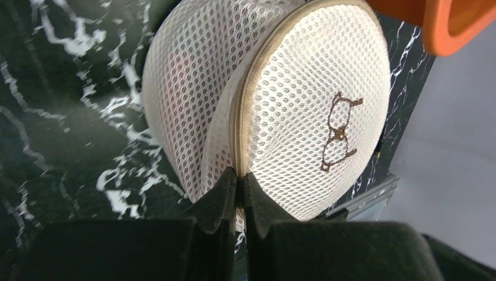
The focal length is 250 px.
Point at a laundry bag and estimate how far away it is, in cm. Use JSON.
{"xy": [265, 96], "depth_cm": 12.6}
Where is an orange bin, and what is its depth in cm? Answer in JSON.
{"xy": [434, 14], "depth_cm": 17.4}
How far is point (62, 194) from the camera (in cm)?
19.7
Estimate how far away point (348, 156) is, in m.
0.184
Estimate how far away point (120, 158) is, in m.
0.210
